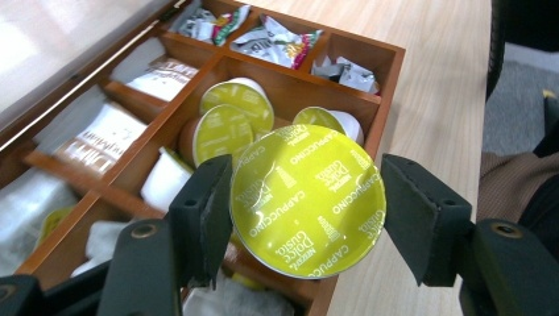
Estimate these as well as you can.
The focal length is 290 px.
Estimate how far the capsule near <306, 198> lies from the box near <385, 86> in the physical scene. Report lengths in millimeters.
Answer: Best guess: 150 mm.
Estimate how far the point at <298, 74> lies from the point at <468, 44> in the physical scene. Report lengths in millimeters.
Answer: Best guess: 239 mm.
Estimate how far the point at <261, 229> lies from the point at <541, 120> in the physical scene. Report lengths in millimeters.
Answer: Best guess: 1455 mm.
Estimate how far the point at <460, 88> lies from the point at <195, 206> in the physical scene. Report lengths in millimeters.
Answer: Best guess: 294 mm.
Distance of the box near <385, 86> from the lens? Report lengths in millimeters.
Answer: The box near <385, 86> sits about 204 mm away.
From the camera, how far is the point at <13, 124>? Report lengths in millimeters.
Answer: That's 158 mm.
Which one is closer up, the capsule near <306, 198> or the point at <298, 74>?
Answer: It's the capsule near <306, 198>.
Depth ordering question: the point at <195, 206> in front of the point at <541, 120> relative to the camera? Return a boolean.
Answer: true
